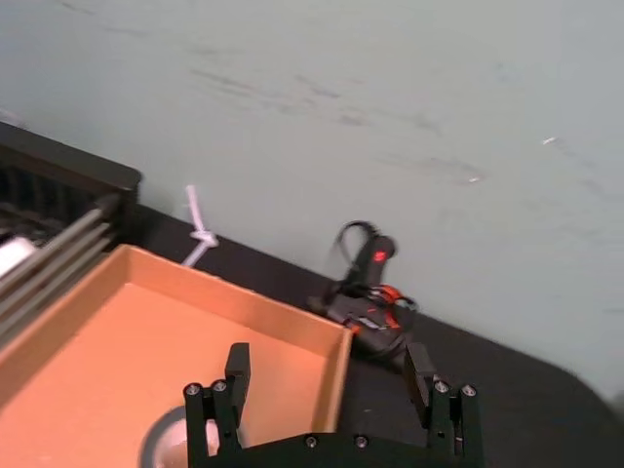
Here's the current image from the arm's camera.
> Could you work out the distance between the silver tape seen at column 167, row 444 and point column 297, row 27 in cm? Number only.
31.2
> Report the depth value at point column 546, row 58. Report lengths in cm. Number only.
27.7
> I want to know how far point column 596, row 21 is from the brown box seen at column 235, row 303. Report lengths in cm. Number only.
33.4
> depth from camera for the silver tape seen at column 167, row 444
Report lengths in cm. Number only.
23.4
